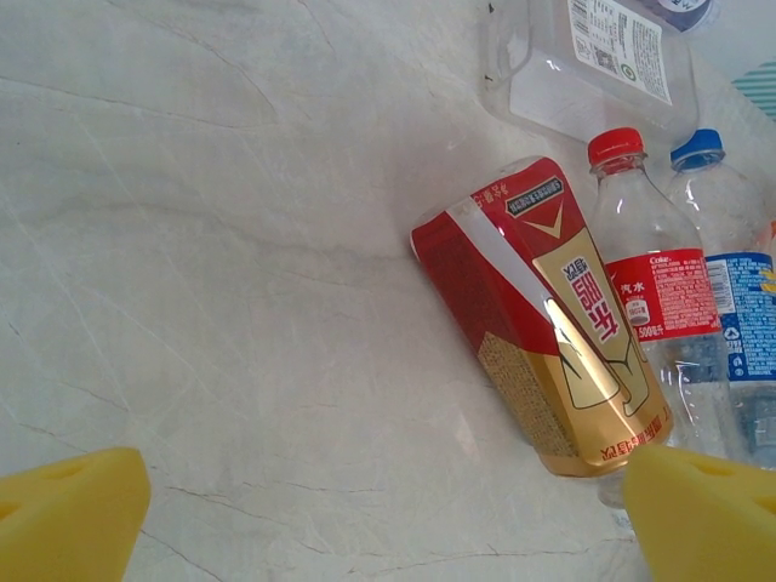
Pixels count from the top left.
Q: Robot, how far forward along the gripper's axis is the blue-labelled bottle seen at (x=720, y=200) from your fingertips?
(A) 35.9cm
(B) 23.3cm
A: (B)
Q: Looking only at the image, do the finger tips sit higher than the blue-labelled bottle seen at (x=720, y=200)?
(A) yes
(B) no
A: (B)
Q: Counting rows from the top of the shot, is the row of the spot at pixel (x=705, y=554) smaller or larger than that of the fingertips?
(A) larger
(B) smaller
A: (A)
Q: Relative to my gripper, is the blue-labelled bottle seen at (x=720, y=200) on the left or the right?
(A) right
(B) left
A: (A)
